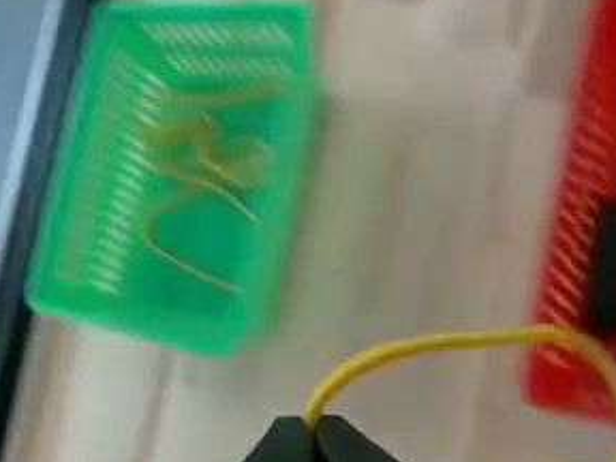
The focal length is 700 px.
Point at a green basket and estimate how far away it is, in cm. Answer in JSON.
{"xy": [167, 227], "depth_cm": 36.3}
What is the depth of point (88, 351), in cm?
37.9
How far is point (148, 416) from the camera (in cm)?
35.9
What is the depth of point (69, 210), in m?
0.333
